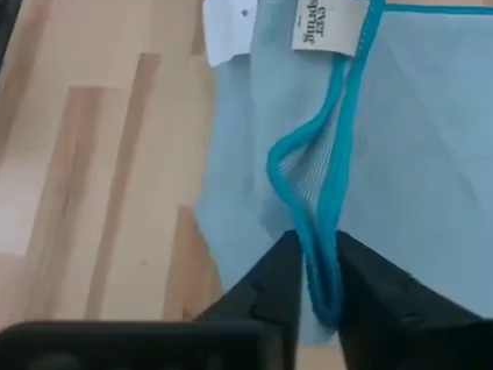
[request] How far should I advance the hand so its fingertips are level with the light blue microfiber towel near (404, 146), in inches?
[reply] Still 4.5 inches.
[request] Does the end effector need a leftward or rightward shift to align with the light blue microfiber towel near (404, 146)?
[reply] Right, that's it.
